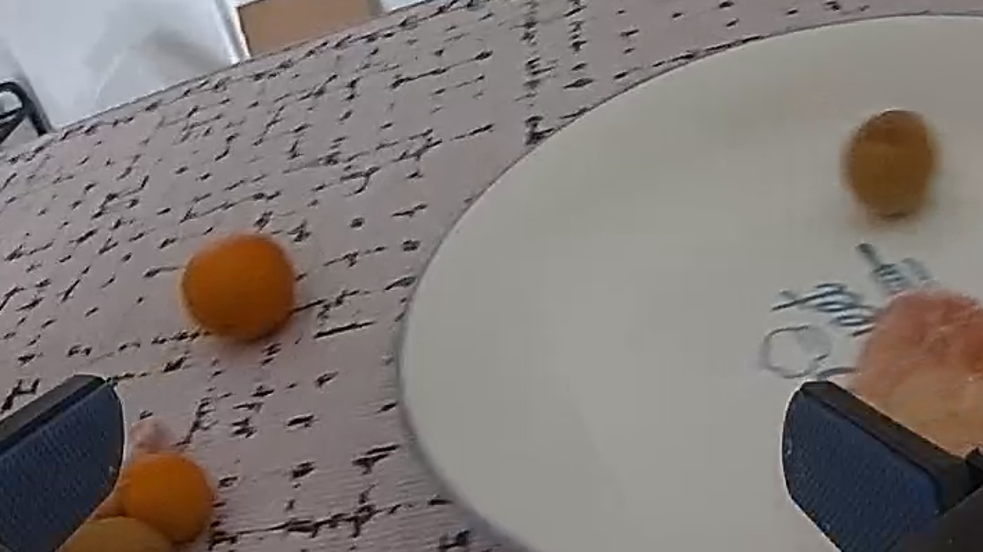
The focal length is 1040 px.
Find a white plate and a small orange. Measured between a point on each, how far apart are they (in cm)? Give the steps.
White plate: at (613, 334), depth ≈ 25.8 cm
Small orange: at (236, 285), depth ≈ 32.4 cm
Difference in the image plane ≈ 11.0 cm
Depth difference = 32.4 − 25.8 = 6.6 cm
Total distance = √(difference in the image plane² + depth difference²) = √(11.0² + 6.6²) = 12.8 cm
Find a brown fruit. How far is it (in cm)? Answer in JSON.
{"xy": [890, 158], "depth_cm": 25.0}
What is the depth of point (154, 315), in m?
0.364
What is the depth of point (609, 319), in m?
0.263
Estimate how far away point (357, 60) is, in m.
0.529
